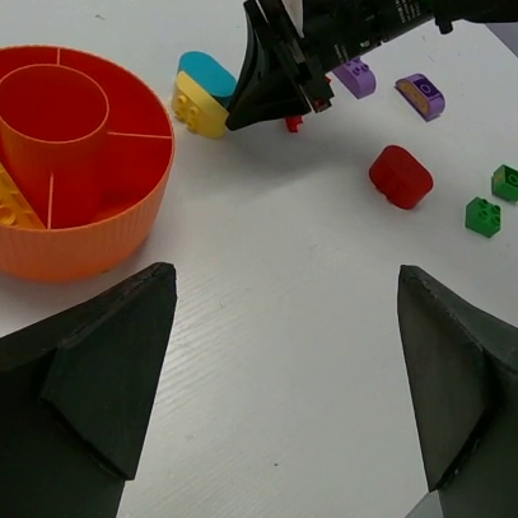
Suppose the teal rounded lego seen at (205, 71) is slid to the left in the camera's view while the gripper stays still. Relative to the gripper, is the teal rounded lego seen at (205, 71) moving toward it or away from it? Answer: away from it
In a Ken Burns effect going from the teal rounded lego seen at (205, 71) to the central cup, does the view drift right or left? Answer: left
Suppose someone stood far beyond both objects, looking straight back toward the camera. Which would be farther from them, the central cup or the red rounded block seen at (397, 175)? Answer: the central cup
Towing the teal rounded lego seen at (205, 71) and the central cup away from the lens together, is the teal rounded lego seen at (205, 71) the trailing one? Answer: no
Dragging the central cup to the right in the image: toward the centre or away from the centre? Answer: toward the centre
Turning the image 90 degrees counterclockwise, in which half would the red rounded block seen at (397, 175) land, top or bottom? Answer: top
